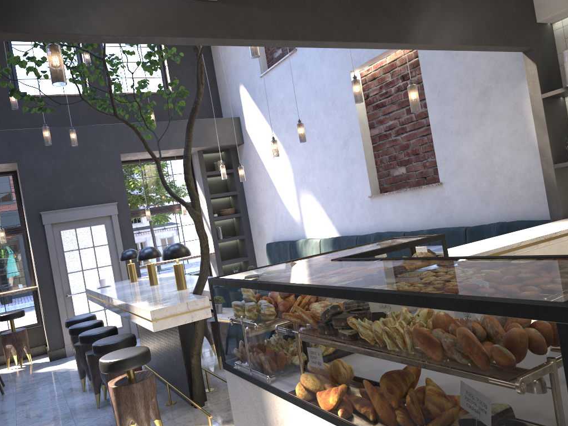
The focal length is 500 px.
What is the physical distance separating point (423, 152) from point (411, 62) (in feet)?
3.32

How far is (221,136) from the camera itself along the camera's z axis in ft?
29.5

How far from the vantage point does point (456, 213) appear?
511 centimetres

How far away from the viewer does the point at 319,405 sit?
1.65 m

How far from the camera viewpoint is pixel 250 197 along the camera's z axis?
30.5 ft

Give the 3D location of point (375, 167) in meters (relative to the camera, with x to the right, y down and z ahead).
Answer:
(1.17, -0.58, 6.32)

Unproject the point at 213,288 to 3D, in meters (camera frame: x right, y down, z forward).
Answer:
(-0.34, 0.36, 2.39)

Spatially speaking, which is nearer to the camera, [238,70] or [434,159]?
[434,159]

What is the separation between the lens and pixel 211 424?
155 inches

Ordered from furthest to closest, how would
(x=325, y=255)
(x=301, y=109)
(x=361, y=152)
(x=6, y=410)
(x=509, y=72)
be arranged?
(x=301, y=109) > (x=361, y=152) > (x=6, y=410) > (x=509, y=72) > (x=325, y=255)

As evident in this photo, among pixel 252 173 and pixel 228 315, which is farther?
pixel 252 173

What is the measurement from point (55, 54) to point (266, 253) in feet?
21.7

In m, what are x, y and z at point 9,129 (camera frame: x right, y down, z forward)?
(-4.08, -1.23, 7.36)

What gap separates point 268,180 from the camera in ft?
28.1

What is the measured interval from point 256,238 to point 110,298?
4651 mm

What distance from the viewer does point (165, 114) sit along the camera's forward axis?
930cm

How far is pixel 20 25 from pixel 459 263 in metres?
2.02

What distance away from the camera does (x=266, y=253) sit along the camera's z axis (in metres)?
8.67

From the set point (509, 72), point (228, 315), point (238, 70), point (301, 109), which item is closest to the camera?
point (228, 315)

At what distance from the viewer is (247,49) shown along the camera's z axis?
336 inches

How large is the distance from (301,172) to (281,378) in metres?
5.86

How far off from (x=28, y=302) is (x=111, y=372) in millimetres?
5294
